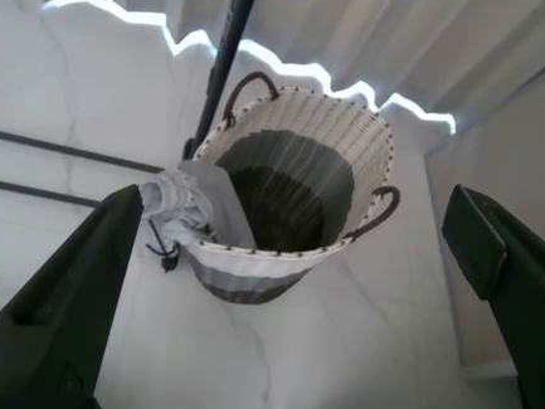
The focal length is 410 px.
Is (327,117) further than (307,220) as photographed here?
No

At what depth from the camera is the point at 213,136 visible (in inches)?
28.54

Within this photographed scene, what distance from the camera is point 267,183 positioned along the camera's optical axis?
1.13 metres

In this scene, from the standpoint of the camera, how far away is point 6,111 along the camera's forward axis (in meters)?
1.10

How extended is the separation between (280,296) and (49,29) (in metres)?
1.08

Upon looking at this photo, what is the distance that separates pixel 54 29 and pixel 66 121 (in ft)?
1.15

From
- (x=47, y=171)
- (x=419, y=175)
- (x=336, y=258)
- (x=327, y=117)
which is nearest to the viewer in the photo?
(x=327, y=117)

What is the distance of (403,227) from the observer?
4.471 feet

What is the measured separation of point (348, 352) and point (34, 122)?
1.07m

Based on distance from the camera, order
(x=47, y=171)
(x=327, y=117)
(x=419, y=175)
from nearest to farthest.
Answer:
1. (x=327, y=117)
2. (x=47, y=171)
3. (x=419, y=175)

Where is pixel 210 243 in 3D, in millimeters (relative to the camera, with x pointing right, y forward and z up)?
(-101, 659, -64)

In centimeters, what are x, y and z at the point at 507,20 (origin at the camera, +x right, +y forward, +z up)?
(73.5, 127.9, 57.5)

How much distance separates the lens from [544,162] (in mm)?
1146

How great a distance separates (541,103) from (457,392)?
2.893 feet

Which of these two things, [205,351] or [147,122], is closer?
[205,351]

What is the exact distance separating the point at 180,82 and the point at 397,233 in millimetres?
868

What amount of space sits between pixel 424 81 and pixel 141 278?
3.954ft

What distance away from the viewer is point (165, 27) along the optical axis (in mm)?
1400

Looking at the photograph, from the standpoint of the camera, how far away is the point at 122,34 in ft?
4.39

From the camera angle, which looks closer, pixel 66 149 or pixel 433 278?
pixel 66 149

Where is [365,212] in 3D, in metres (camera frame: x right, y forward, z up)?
(0.179, 0.788, -0.015)

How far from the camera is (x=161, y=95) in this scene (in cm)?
128.9

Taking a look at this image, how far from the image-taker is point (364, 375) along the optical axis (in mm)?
1099
